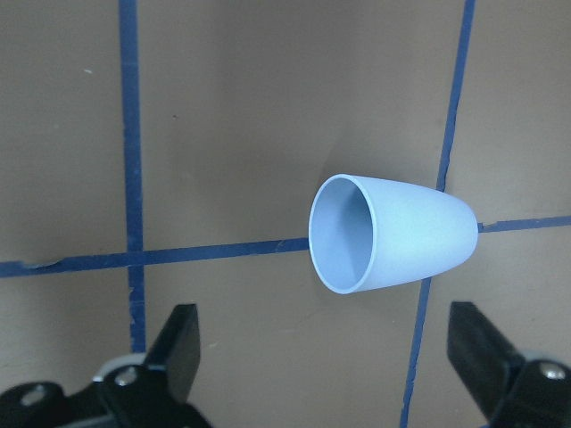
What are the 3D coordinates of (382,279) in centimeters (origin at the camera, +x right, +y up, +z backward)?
(5.5, -4.1, -25.7)

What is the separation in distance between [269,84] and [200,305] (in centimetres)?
16.1

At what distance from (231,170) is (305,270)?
0.323 ft

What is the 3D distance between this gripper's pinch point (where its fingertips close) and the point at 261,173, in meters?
0.150

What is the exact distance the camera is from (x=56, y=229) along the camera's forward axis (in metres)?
0.252

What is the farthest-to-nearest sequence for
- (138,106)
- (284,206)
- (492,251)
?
(492,251) > (284,206) > (138,106)

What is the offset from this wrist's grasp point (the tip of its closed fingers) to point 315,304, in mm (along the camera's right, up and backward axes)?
(7, -35, -175)

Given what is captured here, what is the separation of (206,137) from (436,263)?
0.173 meters

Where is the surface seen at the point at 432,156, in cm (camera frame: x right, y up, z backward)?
(11.3, 4.6, -33.8)

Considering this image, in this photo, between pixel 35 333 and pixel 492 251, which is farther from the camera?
pixel 492 251

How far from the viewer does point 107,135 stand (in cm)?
24.8

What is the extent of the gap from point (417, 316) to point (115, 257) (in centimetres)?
26.0

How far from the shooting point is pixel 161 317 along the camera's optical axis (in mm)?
290

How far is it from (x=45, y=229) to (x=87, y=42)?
11.2cm

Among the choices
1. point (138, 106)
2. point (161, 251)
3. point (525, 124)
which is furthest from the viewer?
point (525, 124)

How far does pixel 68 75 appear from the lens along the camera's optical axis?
0.233 meters

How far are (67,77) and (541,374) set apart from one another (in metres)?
0.256

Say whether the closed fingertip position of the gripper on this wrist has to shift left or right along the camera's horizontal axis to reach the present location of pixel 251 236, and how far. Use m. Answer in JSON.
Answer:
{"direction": "left", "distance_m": 0.041}

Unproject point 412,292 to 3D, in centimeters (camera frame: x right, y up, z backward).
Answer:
(10.6, -7.1, -36.9)

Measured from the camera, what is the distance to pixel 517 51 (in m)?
0.341

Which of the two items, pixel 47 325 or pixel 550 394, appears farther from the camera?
pixel 47 325

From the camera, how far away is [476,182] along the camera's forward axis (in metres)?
0.362

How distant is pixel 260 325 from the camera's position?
0.321 meters

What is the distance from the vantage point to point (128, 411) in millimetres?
87

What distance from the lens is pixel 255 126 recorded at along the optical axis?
279 mm

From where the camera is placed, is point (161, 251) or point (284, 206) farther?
point (284, 206)

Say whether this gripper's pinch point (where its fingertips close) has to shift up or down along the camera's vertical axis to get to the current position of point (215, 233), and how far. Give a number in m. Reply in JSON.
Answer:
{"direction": "up", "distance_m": 0.025}
